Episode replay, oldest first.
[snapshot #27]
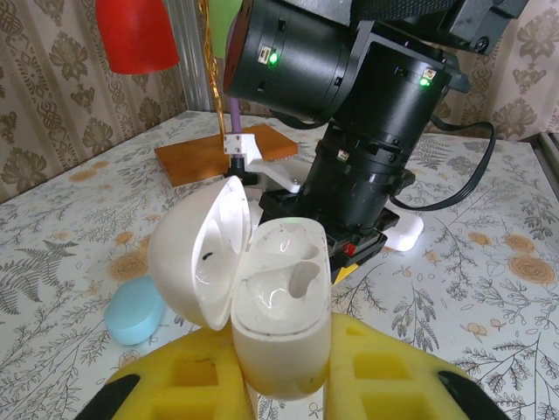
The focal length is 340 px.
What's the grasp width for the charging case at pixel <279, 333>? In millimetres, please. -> 44 mm
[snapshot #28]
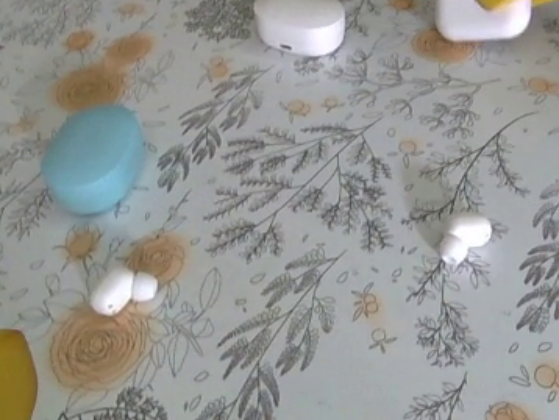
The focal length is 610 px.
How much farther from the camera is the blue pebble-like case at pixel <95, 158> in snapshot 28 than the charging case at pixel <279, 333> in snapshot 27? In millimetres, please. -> 228 mm
